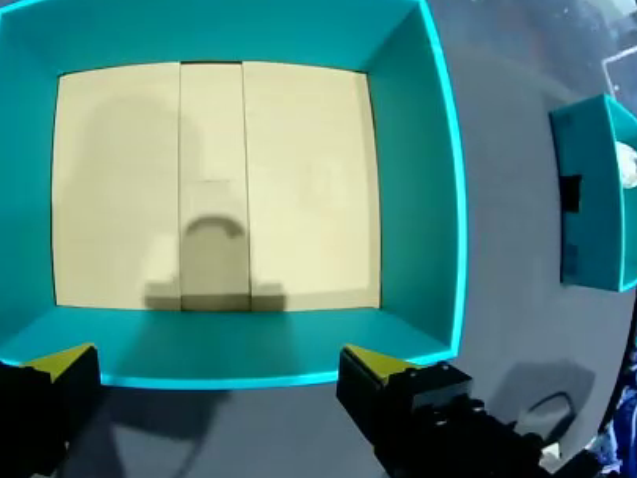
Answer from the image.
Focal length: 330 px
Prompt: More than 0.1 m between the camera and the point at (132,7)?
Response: Yes.

